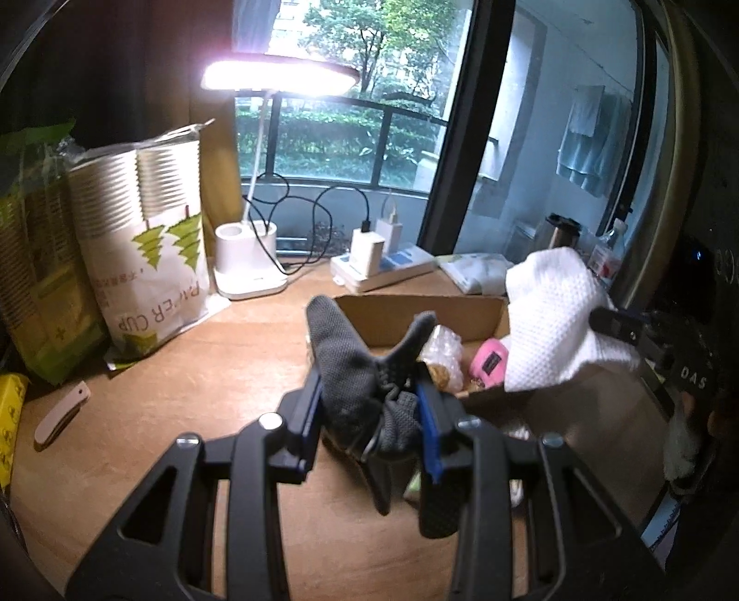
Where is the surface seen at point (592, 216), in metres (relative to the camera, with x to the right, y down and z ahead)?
(1.469, -0.535, 1.356)

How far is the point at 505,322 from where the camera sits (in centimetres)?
34.9

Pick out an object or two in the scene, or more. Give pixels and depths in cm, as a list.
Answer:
- grey glove (356, 370): 10.2 cm

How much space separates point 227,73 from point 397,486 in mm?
373

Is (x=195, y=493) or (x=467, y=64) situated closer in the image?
(x=195, y=493)

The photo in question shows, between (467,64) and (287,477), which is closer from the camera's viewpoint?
(287,477)

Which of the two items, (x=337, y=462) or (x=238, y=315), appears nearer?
(x=337, y=462)

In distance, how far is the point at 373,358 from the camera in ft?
0.357

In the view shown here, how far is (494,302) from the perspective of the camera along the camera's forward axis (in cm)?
34.7

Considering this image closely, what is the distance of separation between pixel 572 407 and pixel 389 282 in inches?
13.46

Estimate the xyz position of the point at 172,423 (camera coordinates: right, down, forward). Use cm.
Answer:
(-17.5, 11.2, 19.1)

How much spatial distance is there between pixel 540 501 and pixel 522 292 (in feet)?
0.600

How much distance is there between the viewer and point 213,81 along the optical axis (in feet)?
0.524

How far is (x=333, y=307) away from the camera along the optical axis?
121 mm

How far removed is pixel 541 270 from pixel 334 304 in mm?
172

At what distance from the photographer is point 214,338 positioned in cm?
28.8

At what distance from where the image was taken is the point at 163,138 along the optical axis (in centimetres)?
17.9

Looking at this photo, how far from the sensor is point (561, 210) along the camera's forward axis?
1.633 metres
